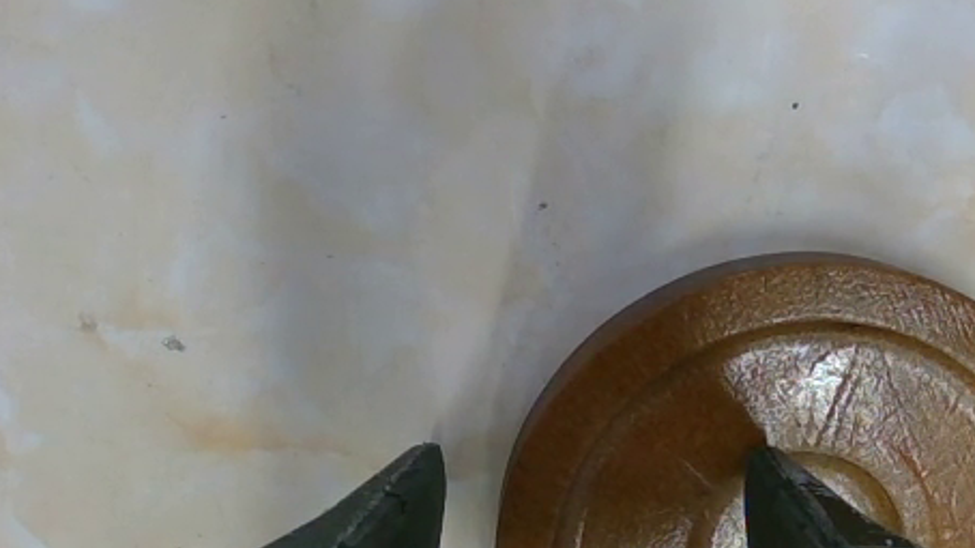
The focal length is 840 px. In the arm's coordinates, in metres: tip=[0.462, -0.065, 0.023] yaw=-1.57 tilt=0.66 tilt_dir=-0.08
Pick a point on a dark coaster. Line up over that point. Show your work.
Dark coaster: at (664, 491)
Going straight down, the gripper lands at: (594, 470)
Error right in the picture: about 0.013 m
Error up in the picture: about -0.003 m
Picture right, in the arm's axes = (cos(yaw), sin(yaw)) = (cos(-1.57), sin(-1.57)) = (0.001, -1.000)
Picture up, in the arm's axes = (-sin(yaw), cos(yaw)) = (1.000, 0.001)
Move = error right * picture right + error up * picture up = 0.013 * (0.001, -1.000) + (-0.003) * (1.000, 0.001) = (-0.003, -0.013) m
Target = tip + move = (0.462, -0.065) + (-0.003, -0.013) = (0.459, -0.078) m
Distance to move = sqrt((-0.003)^2 + (-0.013)^2) = 0.013 m
Lined up before moving (within 0.02 m)? 0.013 < 0.02, so yes
